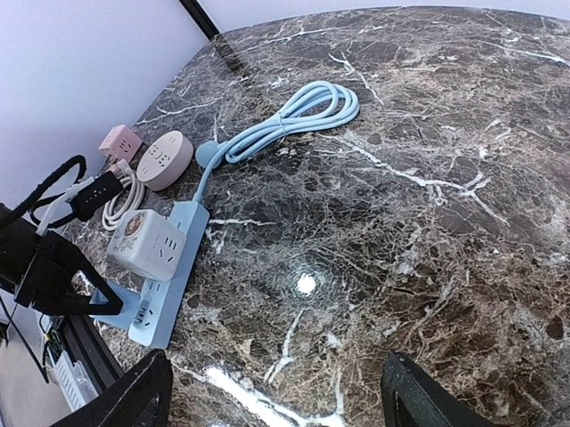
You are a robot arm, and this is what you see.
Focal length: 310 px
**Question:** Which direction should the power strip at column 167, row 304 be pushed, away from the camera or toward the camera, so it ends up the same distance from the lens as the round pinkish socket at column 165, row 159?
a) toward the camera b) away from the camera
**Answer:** b

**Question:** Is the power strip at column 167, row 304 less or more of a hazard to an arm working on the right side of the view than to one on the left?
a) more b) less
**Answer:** b

